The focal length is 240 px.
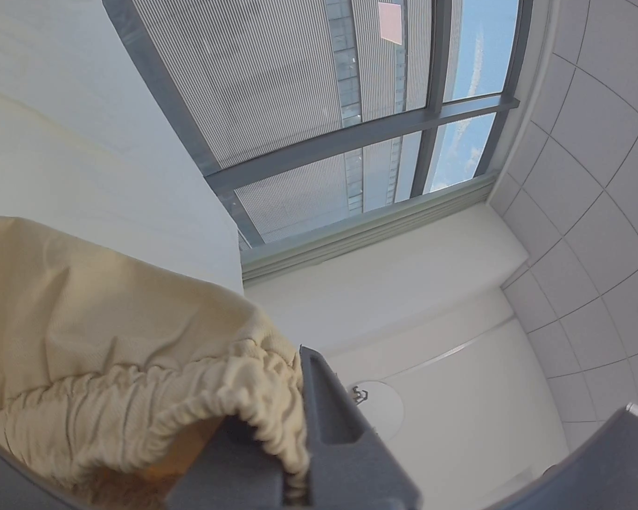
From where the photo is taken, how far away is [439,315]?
2457 millimetres

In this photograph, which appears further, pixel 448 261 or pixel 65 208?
pixel 448 261

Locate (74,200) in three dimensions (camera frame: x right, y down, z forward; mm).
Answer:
(-517, -102, 348)

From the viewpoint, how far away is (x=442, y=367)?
2356mm

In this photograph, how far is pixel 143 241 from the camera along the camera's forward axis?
23.10 inches

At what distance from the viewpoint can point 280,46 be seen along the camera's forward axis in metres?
0.903

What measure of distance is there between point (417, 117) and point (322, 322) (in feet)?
5.760

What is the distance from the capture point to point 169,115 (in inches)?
39.19

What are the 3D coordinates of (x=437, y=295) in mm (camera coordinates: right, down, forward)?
(1056, 375, 2075)

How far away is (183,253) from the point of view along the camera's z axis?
811 millimetres

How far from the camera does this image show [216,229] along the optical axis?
1232 mm

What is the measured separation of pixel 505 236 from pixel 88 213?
308.8cm

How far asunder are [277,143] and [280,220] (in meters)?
0.626

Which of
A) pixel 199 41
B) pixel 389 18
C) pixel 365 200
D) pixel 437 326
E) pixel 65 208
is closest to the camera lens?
pixel 65 208

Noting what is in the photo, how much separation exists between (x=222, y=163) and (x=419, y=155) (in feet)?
4.907

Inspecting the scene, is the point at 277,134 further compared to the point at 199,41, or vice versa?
the point at 277,134

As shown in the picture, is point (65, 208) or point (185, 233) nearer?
point (65, 208)

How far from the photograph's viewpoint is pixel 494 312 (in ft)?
8.202

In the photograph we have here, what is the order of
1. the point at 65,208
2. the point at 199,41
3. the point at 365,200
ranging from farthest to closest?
the point at 365,200, the point at 199,41, the point at 65,208

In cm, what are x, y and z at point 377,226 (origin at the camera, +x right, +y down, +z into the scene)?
(51.4, -23.7, 208.0)

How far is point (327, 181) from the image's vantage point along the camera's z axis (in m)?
1.669

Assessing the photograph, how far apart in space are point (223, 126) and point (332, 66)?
0.699 metres

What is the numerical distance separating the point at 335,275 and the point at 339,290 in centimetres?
14.2
